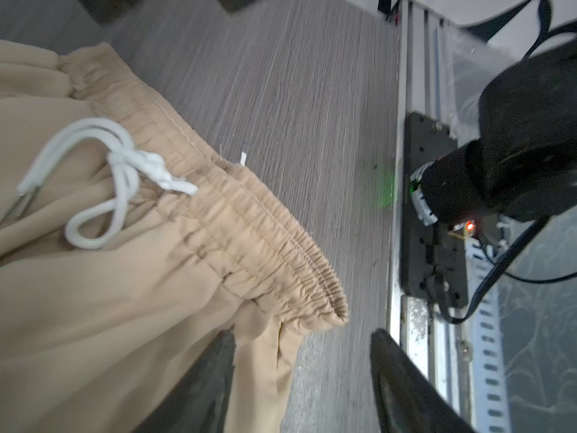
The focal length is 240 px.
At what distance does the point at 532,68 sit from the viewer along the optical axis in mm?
141

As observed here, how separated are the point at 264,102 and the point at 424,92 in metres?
0.222

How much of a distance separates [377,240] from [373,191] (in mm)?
47

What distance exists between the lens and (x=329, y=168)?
23.2 cm

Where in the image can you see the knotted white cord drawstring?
(120, 165)

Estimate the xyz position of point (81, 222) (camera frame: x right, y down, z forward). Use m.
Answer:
(-0.115, 0.003, 0.140)

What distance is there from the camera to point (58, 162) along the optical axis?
0.476ft

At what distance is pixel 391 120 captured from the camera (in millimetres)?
275

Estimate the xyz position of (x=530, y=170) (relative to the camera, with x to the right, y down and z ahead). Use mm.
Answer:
(156, -28, 148)

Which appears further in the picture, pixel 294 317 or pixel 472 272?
pixel 472 272

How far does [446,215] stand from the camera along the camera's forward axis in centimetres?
22.0

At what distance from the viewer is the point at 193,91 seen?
21.3cm

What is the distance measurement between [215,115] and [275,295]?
151 mm

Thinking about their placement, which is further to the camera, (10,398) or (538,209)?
(538,209)

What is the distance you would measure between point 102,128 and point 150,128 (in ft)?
0.088

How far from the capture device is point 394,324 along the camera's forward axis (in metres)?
0.209

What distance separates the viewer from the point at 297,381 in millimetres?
176

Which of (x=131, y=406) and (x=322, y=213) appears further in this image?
(x=322, y=213)
